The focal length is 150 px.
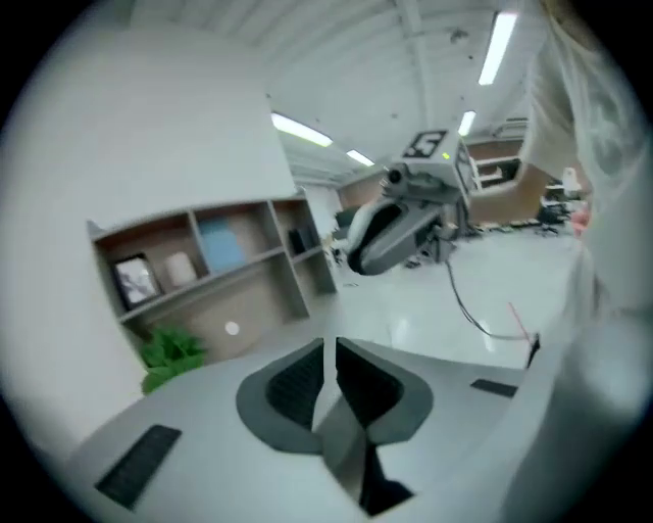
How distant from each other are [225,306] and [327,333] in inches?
16.42

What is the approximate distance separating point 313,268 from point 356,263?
77.8 cm

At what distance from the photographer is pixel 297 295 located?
710 mm

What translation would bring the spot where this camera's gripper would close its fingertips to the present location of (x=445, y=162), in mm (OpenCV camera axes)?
(109, -152, 2)

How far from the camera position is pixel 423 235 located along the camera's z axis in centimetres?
13.3

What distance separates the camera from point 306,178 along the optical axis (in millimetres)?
4055

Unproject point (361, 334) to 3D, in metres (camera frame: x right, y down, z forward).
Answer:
(0.131, 0.263, 0.527)

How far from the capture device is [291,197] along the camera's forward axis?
0.71m

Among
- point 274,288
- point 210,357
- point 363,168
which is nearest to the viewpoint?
point 210,357

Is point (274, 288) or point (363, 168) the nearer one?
point (274, 288)

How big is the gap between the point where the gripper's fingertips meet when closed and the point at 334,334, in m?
0.50

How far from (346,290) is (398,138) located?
4.22 meters

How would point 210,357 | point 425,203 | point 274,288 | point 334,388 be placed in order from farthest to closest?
point 274,288 > point 210,357 > point 334,388 > point 425,203

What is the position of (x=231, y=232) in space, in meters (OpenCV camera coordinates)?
(-0.377, -0.123, 0.548)

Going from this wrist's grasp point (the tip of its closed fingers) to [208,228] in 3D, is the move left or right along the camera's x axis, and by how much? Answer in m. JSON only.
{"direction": "left", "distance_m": 0.441}

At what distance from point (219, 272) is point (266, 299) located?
29.5cm

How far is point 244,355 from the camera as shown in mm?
527

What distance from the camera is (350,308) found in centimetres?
70.7

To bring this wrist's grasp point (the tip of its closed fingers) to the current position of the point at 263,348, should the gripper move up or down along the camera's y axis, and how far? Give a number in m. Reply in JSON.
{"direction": "down", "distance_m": 0.297}

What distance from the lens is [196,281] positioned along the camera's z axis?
0.37m

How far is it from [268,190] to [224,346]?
773 mm

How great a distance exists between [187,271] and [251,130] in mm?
823

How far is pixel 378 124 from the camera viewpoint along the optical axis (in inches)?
92.33

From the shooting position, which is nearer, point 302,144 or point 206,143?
point 206,143

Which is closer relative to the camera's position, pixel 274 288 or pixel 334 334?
pixel 334 334

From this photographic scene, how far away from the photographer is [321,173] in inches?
166.74

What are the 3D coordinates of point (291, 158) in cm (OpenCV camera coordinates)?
(-71.8, -216.2, 277.8)
